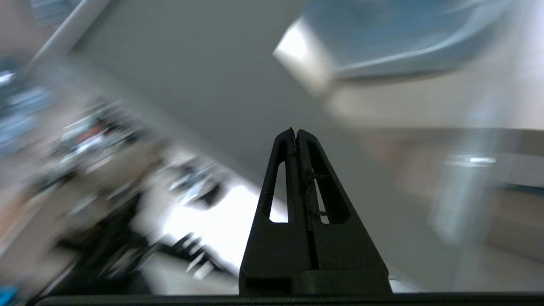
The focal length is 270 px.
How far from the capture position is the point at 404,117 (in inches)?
21.85

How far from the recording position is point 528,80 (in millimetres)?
428

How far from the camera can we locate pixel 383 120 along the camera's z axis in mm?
590
